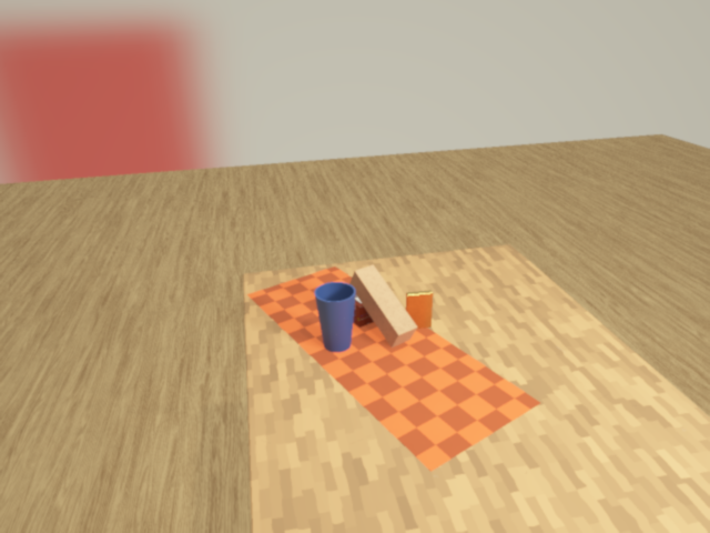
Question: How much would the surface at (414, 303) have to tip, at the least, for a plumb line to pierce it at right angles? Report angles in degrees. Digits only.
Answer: 90

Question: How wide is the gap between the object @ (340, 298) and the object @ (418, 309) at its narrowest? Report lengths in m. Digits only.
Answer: 0.102

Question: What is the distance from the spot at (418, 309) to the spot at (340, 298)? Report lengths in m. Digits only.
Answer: 0.147

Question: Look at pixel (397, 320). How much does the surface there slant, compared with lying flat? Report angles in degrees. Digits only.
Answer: 28

